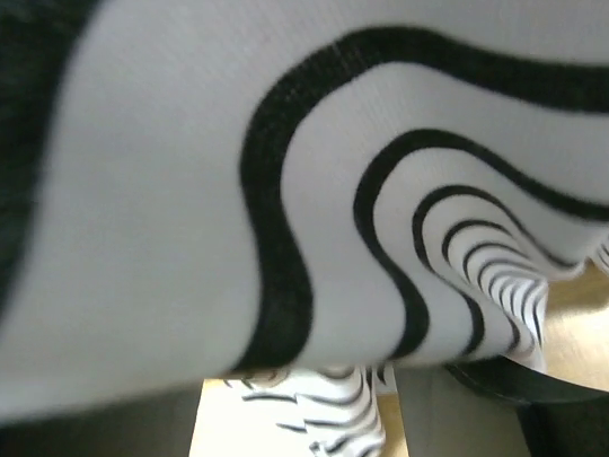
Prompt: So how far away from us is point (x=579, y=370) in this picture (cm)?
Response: 21cm

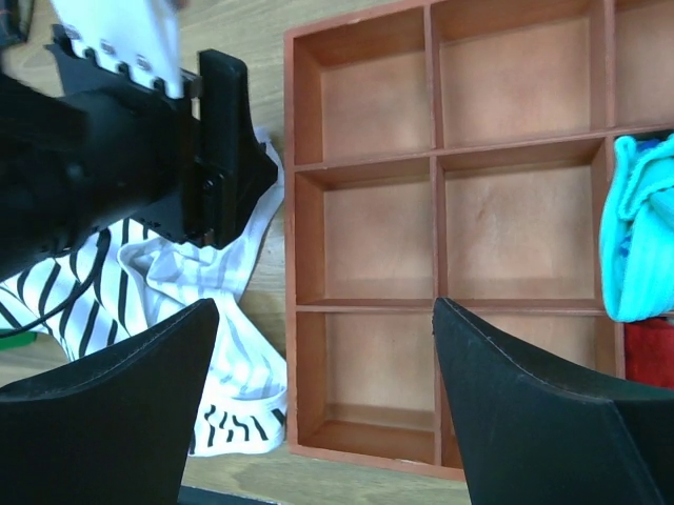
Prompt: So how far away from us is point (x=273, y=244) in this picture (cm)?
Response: 31cm

